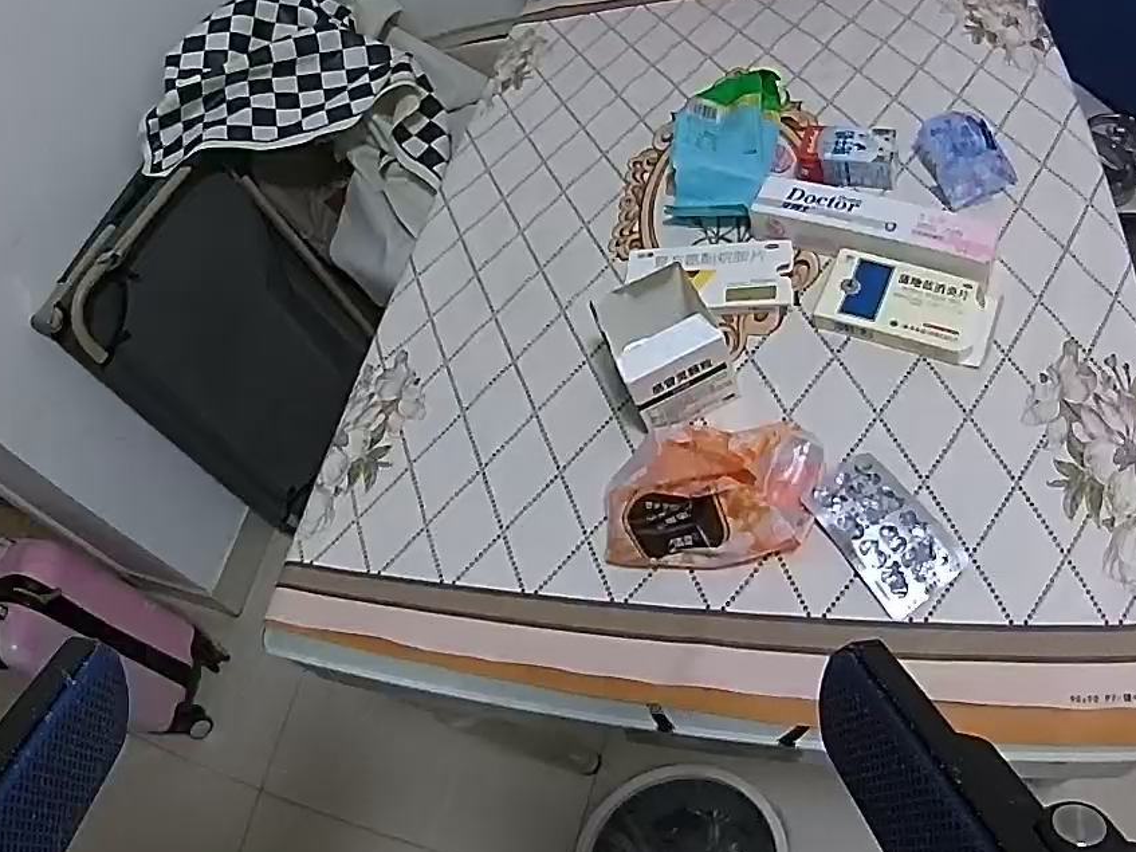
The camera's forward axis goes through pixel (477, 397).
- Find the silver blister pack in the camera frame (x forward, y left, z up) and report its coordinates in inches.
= (18.6, -10.2, -3.1)
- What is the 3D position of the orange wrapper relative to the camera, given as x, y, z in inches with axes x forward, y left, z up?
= (19.6, -5.7, -2.2)
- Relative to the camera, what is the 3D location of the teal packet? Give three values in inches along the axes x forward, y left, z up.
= (26.9, -8.5, 8.6)
